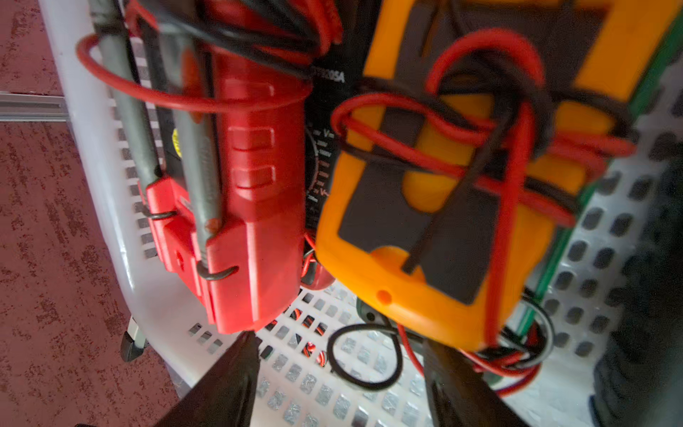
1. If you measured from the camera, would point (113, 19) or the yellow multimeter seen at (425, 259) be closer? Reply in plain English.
The yellow multimeter seen at (425, 259) is the nearer one.
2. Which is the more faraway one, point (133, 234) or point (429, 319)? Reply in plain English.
I'd go with point (133, 234).
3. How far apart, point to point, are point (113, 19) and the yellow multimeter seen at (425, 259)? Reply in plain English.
I'd say 13.6 centimetres.
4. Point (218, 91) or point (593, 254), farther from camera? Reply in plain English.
Probably point (593, 254).
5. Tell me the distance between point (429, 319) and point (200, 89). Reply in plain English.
9.2 centimetres or so.
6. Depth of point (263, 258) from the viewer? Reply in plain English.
Depth: 10.6 centimetres.
